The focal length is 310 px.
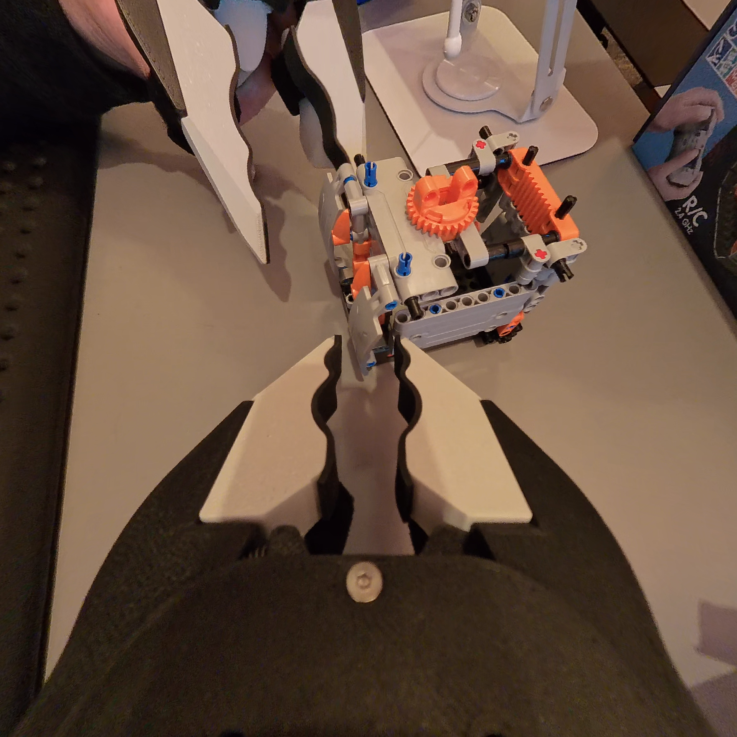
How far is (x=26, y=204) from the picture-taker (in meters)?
0.234

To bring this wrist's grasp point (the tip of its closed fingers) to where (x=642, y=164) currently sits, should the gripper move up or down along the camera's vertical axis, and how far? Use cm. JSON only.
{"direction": "up", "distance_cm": 15.8}

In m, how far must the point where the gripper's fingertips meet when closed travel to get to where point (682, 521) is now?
0.211

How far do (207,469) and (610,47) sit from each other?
52.8 centimetres

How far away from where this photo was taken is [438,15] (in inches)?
12.93

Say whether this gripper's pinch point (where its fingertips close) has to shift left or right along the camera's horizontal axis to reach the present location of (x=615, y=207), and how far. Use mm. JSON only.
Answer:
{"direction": "right", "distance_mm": 200}

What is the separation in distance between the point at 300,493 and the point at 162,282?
24.0 cm

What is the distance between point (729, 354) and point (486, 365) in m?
0.165

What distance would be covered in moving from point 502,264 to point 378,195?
6.7cm

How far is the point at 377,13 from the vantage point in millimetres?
338

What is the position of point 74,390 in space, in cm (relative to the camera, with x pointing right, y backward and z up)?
(-20.0, -21.1, -1.5)

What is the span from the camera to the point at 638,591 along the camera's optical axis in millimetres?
52

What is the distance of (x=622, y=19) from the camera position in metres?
0.327

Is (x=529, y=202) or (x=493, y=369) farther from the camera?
(x=493, y=369)

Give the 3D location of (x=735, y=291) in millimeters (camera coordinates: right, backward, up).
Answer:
(254, -214, 53)

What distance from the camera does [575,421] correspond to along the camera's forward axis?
7.83 inches

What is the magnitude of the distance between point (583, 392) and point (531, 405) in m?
0.037

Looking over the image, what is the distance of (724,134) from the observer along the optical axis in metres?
0.203

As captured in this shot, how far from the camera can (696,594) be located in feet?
0.552

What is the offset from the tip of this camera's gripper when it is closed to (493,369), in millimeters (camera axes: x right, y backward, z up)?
(85, -58, -16)

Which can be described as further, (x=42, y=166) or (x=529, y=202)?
(x=42, y=166)

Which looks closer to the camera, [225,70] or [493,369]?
[225,70]

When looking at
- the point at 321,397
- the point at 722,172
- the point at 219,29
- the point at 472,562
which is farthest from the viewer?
the point at 722,172

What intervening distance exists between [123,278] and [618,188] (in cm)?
40.5

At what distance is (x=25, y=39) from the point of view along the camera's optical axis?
7.39 inches

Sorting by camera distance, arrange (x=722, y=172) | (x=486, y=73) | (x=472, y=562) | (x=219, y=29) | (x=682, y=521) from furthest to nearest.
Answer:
1. (x=486, y=73)
2. (x=722, y=172)
3. (x=682, y=521)
4. (x=219, y=29)
5. (x=472, y=562)

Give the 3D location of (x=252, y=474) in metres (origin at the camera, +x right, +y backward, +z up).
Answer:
(-0.027, -0.071, -0.024)
